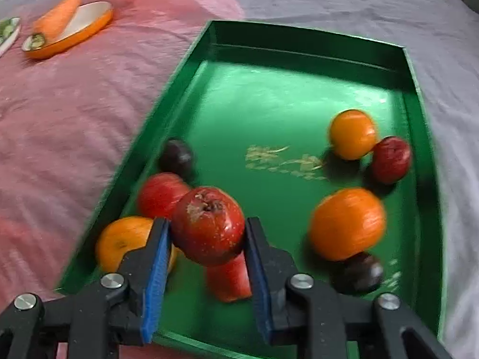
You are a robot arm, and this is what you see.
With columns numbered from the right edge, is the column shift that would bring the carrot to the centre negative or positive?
Negative.
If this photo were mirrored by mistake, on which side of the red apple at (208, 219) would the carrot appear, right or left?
Right.
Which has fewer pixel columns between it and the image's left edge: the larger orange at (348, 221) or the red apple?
The red apple.
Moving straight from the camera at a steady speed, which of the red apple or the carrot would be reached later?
The carrot.
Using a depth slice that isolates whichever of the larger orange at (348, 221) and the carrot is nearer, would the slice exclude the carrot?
Yes.
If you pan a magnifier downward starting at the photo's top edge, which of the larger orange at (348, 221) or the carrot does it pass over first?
The carrot.
